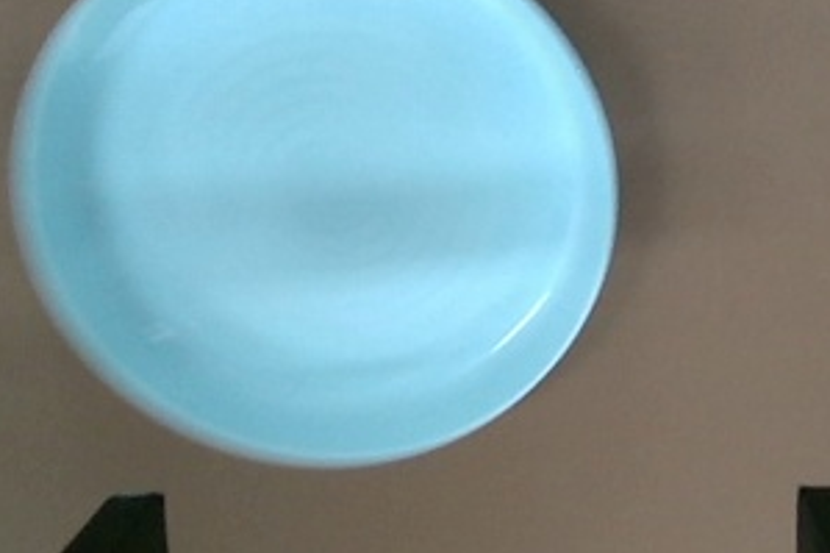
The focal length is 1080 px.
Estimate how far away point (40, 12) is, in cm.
32.9
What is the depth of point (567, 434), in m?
0.374
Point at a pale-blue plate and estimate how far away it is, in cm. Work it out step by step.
Position in the image: (315, 154)
Edge pixels: (15, 186), (614, 186)
Apparent size = 614 - 15 = 599 px
Physical size: about 18.7 cm
Distance = focal length * physical size / apparent size = 1080 * 18.7 / 599 = 33.7 cm
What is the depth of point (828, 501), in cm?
14.0
